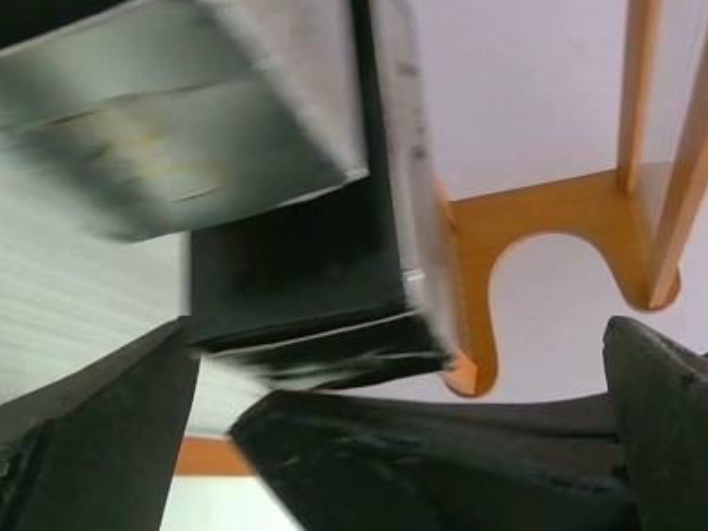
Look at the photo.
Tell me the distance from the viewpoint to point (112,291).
About 355 millimetres.
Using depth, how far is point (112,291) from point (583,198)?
About 330 millimetres.
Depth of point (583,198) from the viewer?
About 504 millimetres.
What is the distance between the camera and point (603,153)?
About 544 millimetres.
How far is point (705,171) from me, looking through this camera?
About 260 millimetres.
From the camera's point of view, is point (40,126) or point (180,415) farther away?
Point (180,415).
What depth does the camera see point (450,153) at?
About 569 millimetres.
